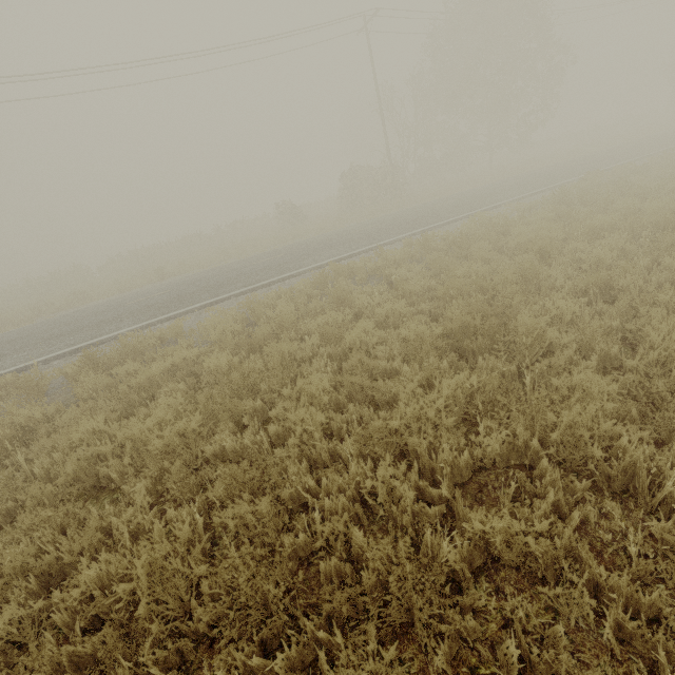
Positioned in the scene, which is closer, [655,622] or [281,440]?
[655,622]

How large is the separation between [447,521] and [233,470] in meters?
2.02

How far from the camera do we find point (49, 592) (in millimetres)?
3176

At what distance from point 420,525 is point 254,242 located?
871 inches

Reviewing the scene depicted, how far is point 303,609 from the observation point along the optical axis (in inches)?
101

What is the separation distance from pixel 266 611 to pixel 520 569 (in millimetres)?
1903

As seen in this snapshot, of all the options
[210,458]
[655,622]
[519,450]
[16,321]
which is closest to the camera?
[655,622]

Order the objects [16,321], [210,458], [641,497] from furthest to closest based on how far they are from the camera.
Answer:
1. [16,321]
2. [210,458]
3. [641,497]

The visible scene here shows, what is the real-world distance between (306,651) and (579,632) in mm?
1722

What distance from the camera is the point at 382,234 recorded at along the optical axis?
14125mm

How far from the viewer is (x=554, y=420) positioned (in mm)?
2998

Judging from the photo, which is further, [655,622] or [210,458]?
[210,458]

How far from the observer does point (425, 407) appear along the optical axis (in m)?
3.41

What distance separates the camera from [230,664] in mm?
2314

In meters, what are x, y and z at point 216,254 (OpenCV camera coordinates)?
(-7.74, -5.31, 21.64)

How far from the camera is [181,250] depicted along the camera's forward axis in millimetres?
28734

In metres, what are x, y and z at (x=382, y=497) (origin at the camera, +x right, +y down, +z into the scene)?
(0.39, 1.39, 2.95)

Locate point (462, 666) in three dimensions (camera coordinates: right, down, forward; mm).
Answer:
(766, 2013, 2068)

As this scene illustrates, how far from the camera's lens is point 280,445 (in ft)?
14.1

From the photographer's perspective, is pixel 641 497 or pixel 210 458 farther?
pixel 210 458

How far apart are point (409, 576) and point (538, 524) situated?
38.0 inches
